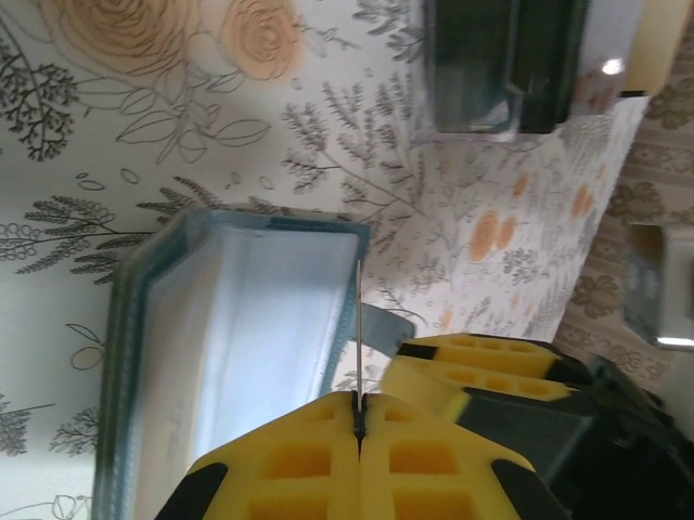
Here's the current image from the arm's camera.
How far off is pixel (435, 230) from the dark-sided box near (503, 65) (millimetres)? Straight line: 103mm.
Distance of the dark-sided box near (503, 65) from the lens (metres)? 0.176m, roughly.
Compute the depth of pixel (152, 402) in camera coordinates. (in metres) About 0.135m.
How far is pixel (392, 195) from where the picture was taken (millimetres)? Close to 213mm.
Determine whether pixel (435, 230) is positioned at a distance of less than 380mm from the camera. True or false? True.
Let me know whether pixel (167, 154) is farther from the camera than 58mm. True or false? True.
